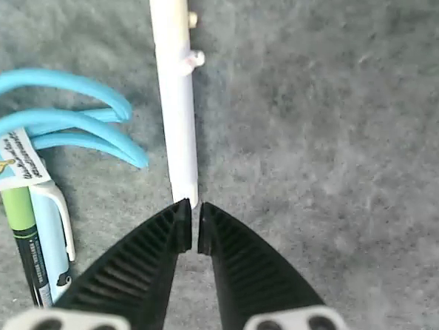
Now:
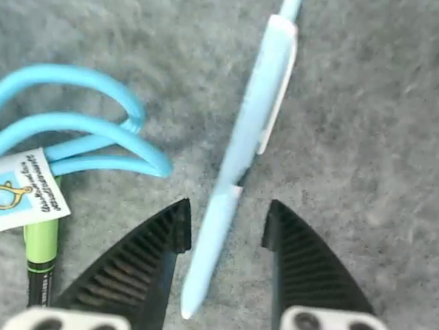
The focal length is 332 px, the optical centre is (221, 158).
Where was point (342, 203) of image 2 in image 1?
[300, 173]
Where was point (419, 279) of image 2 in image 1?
[380, 241]
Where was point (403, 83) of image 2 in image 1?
[356, 52]
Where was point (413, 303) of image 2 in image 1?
[374, 264]
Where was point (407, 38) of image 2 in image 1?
[360, 3]
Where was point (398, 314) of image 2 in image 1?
[360, 273]
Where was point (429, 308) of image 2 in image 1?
[391, 269]
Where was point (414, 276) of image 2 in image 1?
[374, 240]
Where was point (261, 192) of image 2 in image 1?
[221, 162]
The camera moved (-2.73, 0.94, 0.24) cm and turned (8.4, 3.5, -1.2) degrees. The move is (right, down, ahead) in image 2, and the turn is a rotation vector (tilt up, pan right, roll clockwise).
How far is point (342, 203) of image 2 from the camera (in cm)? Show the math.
In image 1: (300, 173)
Lens distortion: small
Without the rotation = (300, 173) rotated by (-8.4, -3.5, 1.2) degrees = (279, 223)
Disparity in x = 279 - 342 = -63 px
Pixels from centre = 279 - 221 = 58 px
Depth = (focal length · move right - pixels from centre · move ahead) / disparity = (332 · (-2.73) - 58 · 0.24) / (-63) = (-906.36 - 13.92) / (-63) = -920.28 / (-63) = 14.6 cm
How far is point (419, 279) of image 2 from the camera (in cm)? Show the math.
In image 1: (380, 241)
Lens distortion: small
Without the rotation = (380, 241) rotated by (-8.4, -3.5, 1.2) degrees = (361, 295)
Disparity in x = 361 - 419 = -58 px
Pixels from centre = 361 - 221 = 140 px
Depth = (focal length · move right - pixels from centre · move ahead) / disparity = (332 · (-2.73) - 140 · 0.24) / (-58) = (-906.36 - 33.6) / (-58) = -939.96 / (-58) = 16.2 cm
